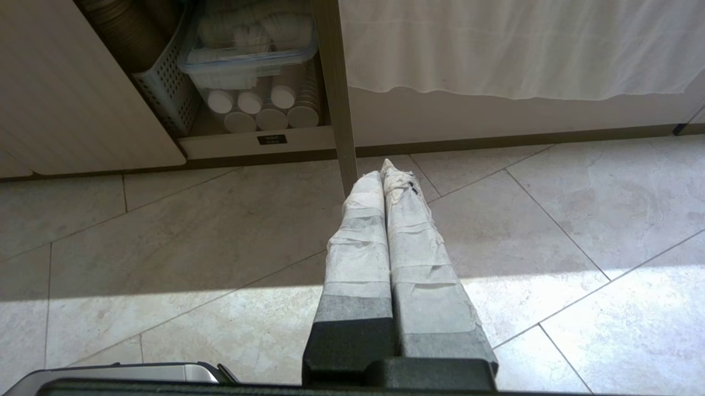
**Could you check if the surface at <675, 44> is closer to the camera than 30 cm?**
no

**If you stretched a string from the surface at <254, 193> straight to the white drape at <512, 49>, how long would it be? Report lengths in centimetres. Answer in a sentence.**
That's roughly 68.0 cm.

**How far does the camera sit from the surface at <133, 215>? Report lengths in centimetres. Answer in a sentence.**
Its depth is about 92.3 cm.

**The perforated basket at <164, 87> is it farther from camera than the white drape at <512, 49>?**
yes

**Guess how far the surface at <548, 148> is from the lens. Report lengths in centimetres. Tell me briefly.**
About 94.1 cm.

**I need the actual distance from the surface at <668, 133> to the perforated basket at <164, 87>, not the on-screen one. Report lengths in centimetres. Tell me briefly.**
~129.0 cm

